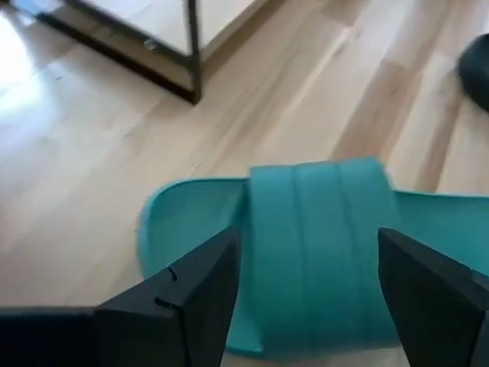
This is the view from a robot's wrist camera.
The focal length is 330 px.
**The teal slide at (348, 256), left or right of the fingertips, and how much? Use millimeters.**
22 millimeters to the right, approximately.

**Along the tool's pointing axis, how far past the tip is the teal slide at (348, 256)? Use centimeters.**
4.7 centimeters or so.

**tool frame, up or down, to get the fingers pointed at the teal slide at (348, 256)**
Go down.

